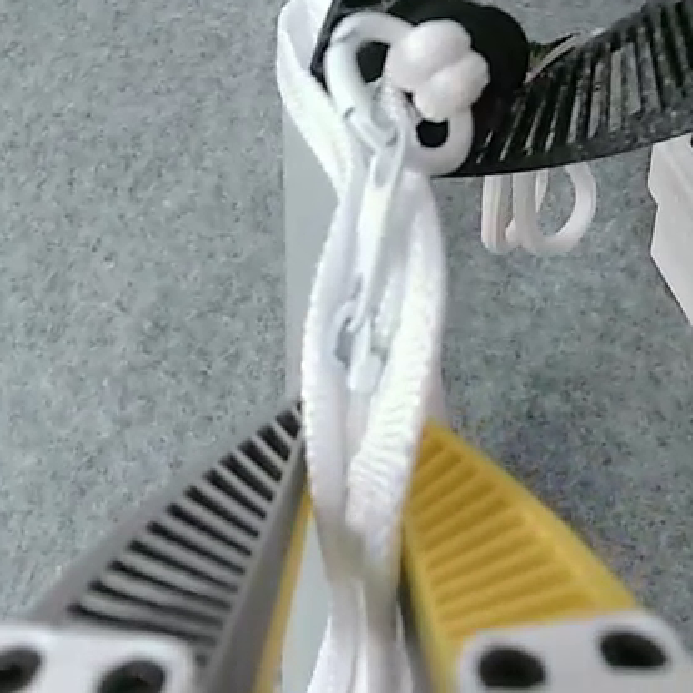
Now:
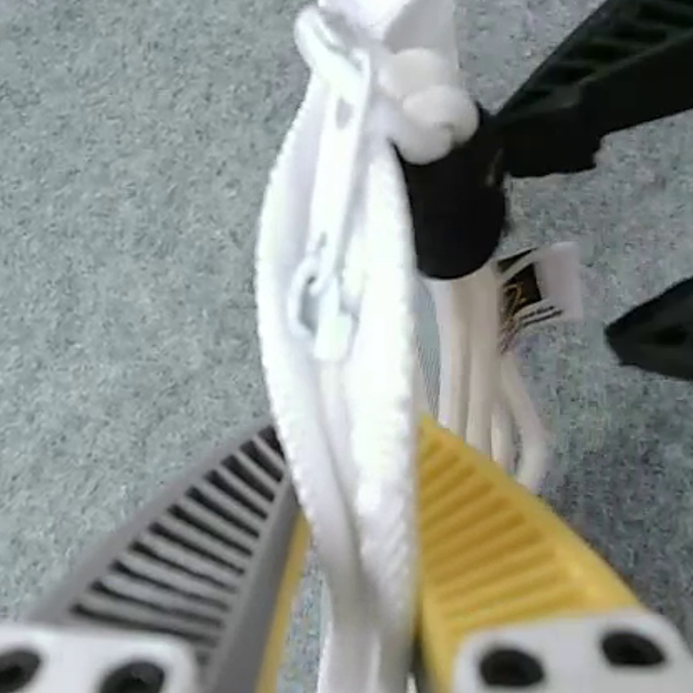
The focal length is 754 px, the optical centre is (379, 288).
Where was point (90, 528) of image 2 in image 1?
hidden
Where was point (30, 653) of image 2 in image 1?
on the gripper
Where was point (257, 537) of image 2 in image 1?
on the gripper
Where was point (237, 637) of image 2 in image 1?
on the gripper
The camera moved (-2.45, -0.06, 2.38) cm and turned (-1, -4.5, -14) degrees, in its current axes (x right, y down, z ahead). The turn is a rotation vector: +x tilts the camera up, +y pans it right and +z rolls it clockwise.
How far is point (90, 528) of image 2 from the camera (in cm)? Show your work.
In image 1: hidden, so can't triangulate
Depth by eye ~ 30.0 cm
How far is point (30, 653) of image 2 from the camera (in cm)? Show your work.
In image 1: it moves with the camera, so can't triangulate
Depth by eye ~ 7.4 cm
